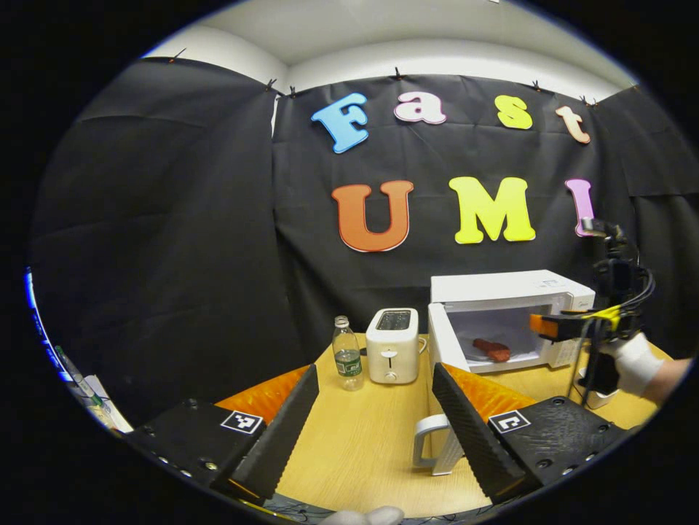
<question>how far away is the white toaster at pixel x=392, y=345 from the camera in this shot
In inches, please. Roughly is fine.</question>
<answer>About 18 inches.</answer>
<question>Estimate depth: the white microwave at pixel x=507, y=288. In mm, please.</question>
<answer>About 442 millimeters.</answer>
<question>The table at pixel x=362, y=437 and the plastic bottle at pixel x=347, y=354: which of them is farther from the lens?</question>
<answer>The plastic bottle.</answer>
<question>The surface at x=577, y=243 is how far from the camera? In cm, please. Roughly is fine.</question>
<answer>About 61 centimeters.</answer>
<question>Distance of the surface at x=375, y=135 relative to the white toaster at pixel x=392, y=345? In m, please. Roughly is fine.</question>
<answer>About 0.86 meters.</answer>
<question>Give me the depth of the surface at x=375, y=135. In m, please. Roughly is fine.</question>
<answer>About 0.82 meters.</answer>
